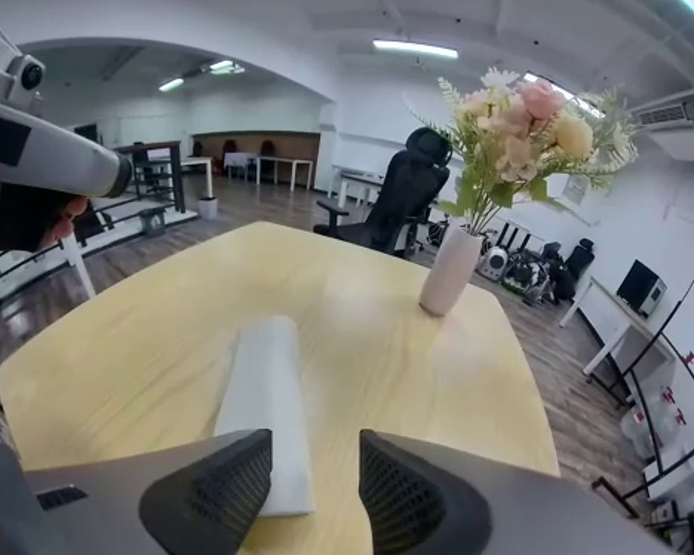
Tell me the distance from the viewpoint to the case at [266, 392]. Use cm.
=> Looks like 14 cm.
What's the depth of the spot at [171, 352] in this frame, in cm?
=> Around 18 cm.
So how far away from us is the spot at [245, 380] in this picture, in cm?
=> 15 cm.
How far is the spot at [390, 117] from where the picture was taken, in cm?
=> It's roughly 423 cm from the lens.
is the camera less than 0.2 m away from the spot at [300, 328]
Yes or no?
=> No
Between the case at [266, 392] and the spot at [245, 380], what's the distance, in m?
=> My estimate is 0.02 m.
